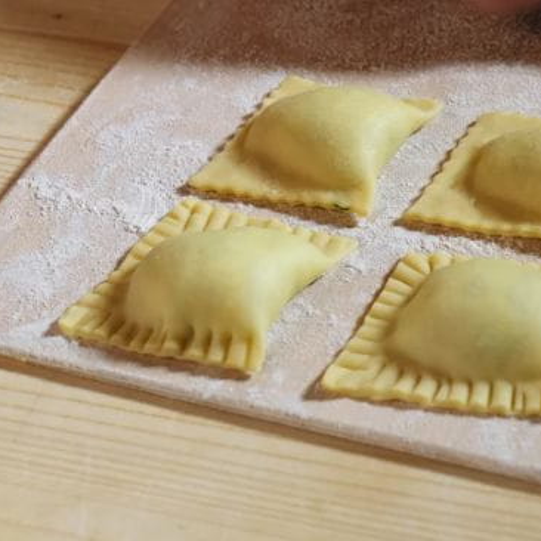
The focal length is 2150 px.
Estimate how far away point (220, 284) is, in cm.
59.7
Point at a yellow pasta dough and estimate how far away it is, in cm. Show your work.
Position in the image: (203, 286)
Opposite edges: (61, 330), (354, 241)
Apparent span = √((354 - 61)² + (330 - 241)²) = 306 px
Physical span ≈ 8.6 cm
Depth = focal length · physical span / apparent span = 2150 · 8.6 / 306 = 60.4 cm
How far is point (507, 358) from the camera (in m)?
0.580
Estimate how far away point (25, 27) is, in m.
0.709
